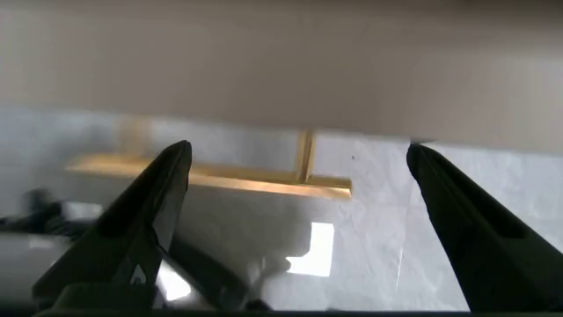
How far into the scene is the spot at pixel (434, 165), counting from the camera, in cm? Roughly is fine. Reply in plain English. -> The estimated depth of the spot at pixel (434, 165) from the camera is 10 cm.
